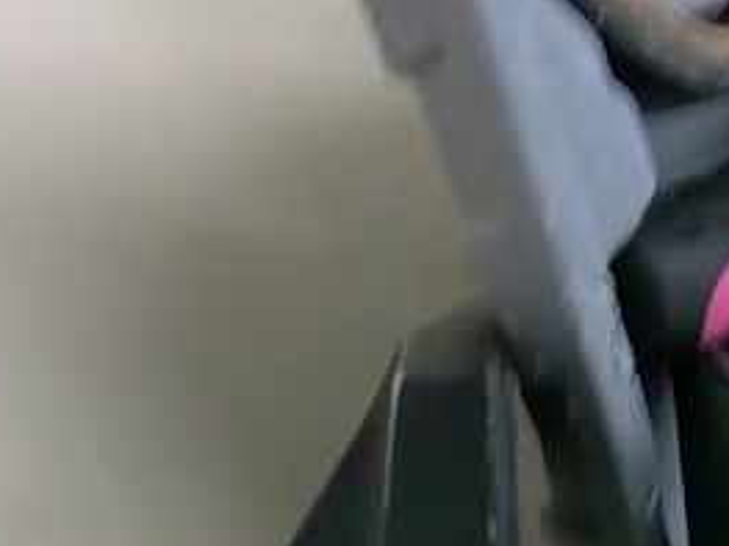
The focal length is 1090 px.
- true distance point (356, 464) to point (544, 248) (centimetres): 2.1
- point (544, 248) depth estimate (centimetres): 7.8
- point (356, 464) camera depth (centimetres): 7.0
